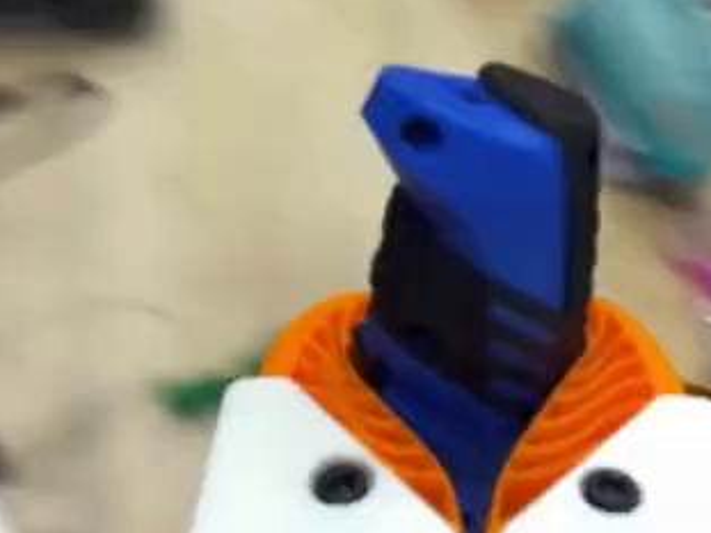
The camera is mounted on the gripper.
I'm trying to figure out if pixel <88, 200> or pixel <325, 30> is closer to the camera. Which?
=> Pixel <88, 200>
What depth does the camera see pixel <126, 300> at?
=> 592 millimeters
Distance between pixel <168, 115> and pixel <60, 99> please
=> 81 millimeters
